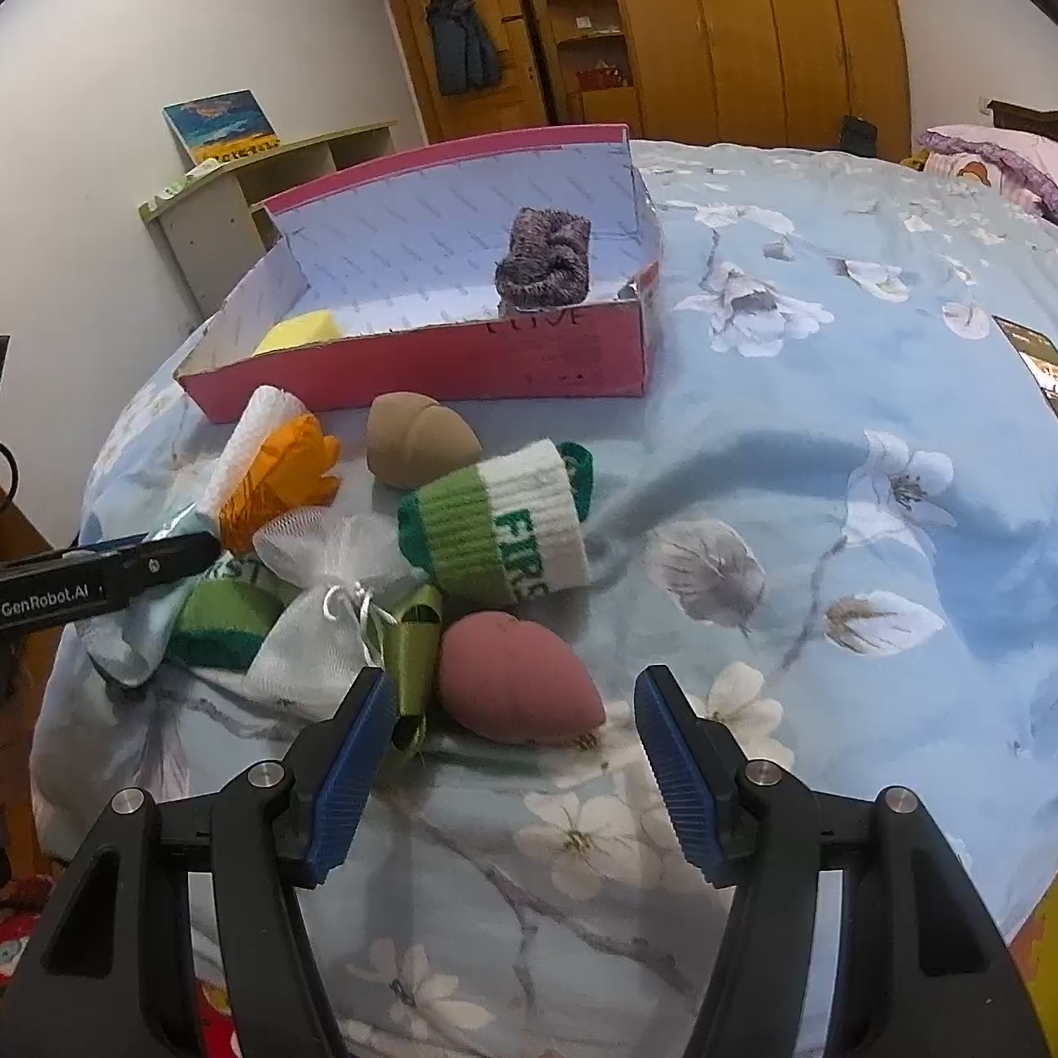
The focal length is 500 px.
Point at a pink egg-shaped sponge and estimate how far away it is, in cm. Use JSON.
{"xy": [515, 684], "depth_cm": 13.3}
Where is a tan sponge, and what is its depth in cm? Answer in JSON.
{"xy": [418, 439], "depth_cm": 19.2}
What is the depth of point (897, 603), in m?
0.142
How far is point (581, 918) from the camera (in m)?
0.108
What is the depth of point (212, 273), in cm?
118.8
